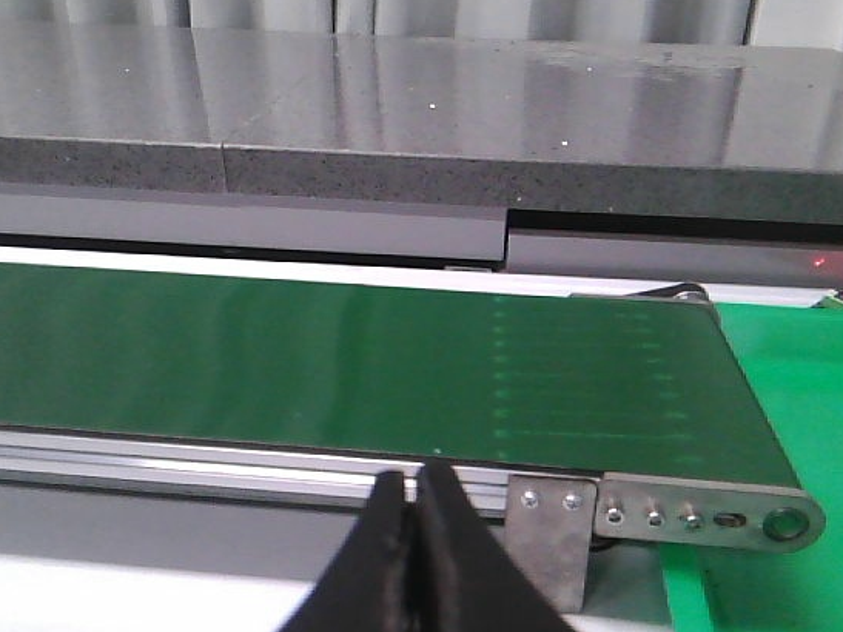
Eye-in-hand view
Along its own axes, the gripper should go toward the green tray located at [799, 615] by 15.7 centimetres to the right and 15.2 centimetres down.
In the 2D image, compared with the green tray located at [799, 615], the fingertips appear higher.
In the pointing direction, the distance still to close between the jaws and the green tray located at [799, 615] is 14.9 centimetres.
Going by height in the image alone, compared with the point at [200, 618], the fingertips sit higher.
